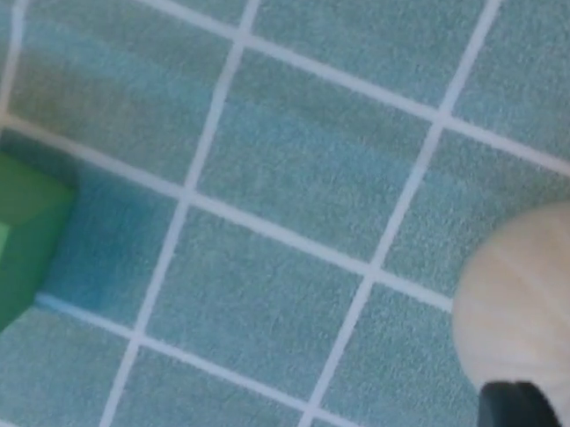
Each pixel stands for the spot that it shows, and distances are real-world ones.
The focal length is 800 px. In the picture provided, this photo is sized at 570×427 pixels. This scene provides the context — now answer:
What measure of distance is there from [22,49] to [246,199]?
0.06m

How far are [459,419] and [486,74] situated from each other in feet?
0.28

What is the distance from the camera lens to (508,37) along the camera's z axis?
17.3 cm

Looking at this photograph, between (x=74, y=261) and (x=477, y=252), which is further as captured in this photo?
(x=74, y=261)

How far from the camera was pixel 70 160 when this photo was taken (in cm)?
19.6

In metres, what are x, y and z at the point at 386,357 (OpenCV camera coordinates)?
(0.025, 0.035, 0.194)

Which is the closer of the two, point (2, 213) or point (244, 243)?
point (2, 213)

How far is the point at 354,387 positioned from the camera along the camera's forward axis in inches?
7.78

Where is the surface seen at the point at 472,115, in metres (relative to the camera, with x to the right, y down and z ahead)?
(0.042, -0.022, 0.178)

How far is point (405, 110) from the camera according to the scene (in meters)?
0.18

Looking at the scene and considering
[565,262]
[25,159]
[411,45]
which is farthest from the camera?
[25,159]

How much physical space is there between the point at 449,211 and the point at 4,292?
0.337 ft

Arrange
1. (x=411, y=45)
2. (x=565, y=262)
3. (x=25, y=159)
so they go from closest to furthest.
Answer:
(x=565, y=262) < (x=411, y=45) < (x=25, y=159)

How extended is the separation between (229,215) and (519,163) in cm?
6.8

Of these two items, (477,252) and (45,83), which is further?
(45,83)

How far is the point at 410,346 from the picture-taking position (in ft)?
0.63

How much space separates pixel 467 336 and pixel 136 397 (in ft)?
0.30

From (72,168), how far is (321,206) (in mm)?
61

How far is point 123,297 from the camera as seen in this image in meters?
0.20

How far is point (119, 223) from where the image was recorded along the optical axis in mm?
198

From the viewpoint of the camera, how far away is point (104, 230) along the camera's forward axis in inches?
7.82

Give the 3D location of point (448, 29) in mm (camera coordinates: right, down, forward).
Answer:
(35, -40, 175)

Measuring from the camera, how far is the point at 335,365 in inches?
7.77
